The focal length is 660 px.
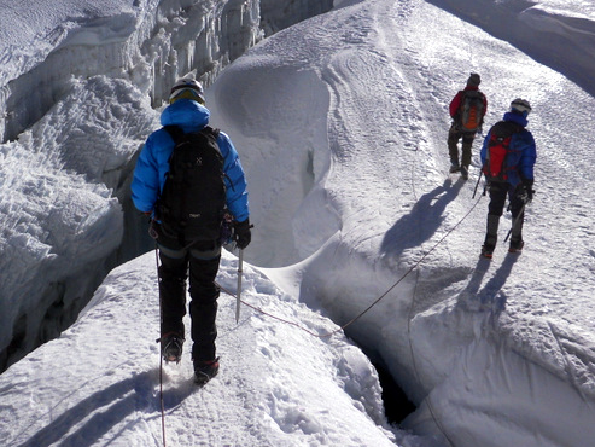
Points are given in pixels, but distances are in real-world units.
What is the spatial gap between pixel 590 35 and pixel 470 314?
266 inches

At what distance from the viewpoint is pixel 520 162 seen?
17.2 feet

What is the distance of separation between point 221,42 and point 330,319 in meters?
10.1

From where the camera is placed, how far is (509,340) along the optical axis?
4479 mm

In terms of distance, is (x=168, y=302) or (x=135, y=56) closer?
(x=168, y=302)

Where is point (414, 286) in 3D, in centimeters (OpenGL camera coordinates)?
(90, -49, -524)

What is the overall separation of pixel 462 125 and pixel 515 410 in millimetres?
3223

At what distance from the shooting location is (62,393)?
351 cm

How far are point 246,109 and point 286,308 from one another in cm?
465

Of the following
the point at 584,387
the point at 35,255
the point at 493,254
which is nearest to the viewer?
the point at 584,387

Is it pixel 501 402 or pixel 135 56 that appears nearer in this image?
pixel 501 402

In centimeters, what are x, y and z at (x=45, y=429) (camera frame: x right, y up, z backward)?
(-125, -102, -326)

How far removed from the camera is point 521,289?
4943 mm

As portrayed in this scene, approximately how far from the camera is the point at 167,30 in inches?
434

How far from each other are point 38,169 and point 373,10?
21.1 ft

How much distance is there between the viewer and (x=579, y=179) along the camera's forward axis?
691cm

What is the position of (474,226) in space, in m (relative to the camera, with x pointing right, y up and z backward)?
(1.56, -0.02, -5.98)

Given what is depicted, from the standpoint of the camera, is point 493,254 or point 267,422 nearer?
point 267,422

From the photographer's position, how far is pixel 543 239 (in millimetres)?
5740

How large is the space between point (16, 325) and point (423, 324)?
4042 mm

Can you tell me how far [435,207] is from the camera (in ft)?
20.5

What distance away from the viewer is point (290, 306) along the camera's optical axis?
16.3ft

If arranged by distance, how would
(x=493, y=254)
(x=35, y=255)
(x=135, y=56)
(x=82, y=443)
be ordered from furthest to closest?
(x=135, y=56), (x=35, y=255), (x=493, y=254), (x=82, y=443)
